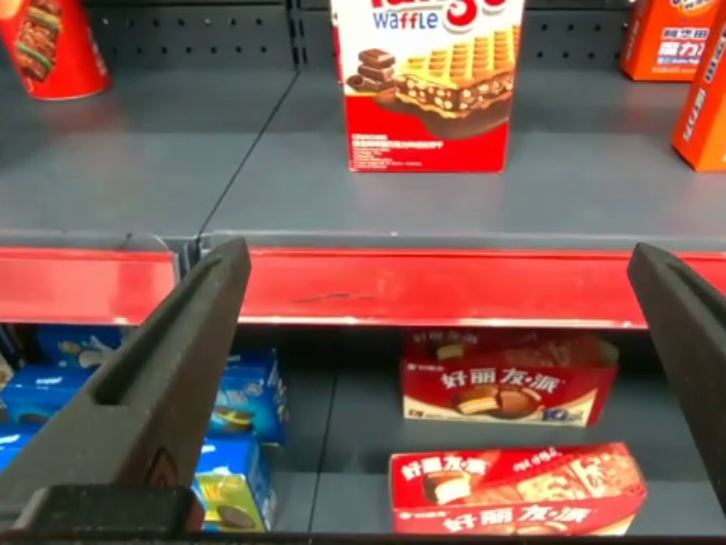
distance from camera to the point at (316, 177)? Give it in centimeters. Estimated at 31.2 centimeters.
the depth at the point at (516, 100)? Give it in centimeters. The depth is 40.1 centimeters.
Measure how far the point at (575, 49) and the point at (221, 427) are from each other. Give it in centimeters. Around 56.4 centimeters, point to point.
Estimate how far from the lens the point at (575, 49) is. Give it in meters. I'd say 0.453 meters.
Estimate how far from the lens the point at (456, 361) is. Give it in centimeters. About 58.1 centimeters.
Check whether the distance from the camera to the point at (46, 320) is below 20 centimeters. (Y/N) N.
